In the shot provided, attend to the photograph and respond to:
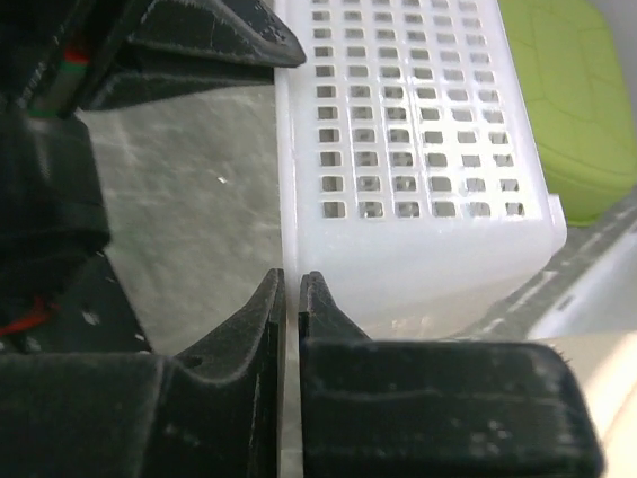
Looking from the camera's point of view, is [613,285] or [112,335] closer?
[112,335]

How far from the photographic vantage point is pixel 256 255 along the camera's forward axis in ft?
1.259

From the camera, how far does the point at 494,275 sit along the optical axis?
17.3 cm

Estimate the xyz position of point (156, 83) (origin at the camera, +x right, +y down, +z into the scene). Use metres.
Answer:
(-0.048, -0.046, 0.130)

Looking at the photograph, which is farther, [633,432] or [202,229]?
[202,229]

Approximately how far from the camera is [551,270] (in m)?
0.525

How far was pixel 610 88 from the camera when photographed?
22.05 inches

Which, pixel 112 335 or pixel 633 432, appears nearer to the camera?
pixel 633 432

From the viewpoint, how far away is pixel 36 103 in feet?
0.374

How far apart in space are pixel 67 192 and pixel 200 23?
0.452ft

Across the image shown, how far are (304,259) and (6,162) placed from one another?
0.505ft

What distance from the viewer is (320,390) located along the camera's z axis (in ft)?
0.131

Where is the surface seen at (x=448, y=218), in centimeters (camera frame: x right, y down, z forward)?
(4.8, -0.8, 16.5)

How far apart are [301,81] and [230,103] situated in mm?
265

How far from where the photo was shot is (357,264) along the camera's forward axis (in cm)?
15.6

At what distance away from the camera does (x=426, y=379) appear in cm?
3.3

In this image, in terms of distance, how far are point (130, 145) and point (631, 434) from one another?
1.282 ft

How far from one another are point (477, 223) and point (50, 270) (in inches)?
8.47

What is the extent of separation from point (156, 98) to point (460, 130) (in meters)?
0.118

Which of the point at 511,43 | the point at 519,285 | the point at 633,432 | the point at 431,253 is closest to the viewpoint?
the point at 431,253

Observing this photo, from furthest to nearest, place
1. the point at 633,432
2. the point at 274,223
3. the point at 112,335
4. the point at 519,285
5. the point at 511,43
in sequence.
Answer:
the point at 511,43 → the point at 274,223 → the point at 112,335 → the point at 633,432 → the point at 519,285

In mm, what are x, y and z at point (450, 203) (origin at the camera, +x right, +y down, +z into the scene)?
(50, -13, 167)

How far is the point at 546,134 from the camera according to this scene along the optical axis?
0.472 meters
